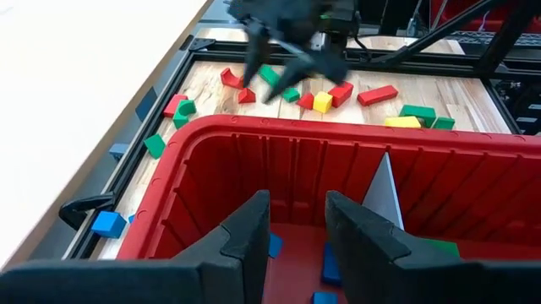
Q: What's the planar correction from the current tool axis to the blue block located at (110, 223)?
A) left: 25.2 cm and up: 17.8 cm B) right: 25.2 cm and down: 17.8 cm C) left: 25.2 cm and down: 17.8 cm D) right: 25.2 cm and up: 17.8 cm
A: C)
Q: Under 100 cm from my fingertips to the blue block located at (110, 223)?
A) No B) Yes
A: B)
